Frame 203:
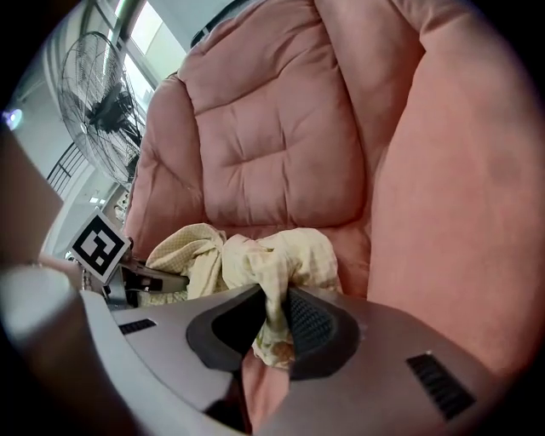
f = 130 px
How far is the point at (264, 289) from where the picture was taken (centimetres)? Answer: 9.4
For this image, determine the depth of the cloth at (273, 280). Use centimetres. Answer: 9.5
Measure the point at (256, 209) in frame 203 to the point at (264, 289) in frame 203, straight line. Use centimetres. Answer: 18.0
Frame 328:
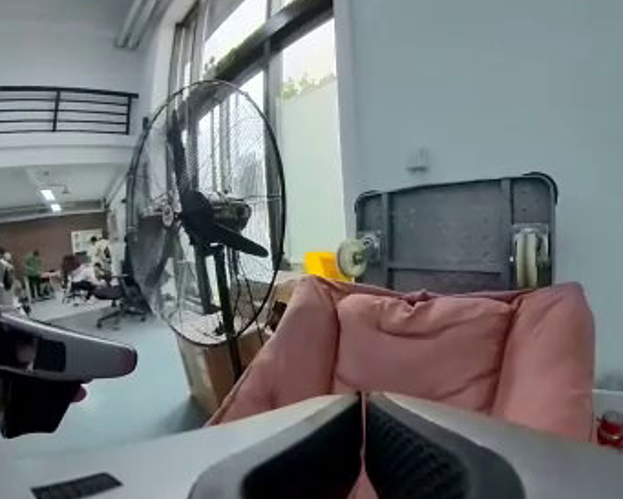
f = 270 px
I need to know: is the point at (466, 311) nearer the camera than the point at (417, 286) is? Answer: yes
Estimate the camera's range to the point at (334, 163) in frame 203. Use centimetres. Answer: 15.1
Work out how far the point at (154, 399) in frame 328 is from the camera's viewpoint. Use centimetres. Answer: 172.8
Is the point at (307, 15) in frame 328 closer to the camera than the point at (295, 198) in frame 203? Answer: no
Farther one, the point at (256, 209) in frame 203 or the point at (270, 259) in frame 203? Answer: point at (256, 209) in frame 203
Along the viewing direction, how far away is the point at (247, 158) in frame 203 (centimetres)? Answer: 24.7
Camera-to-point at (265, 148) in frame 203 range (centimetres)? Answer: 22.1
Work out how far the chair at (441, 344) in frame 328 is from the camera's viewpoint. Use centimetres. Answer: 46.1
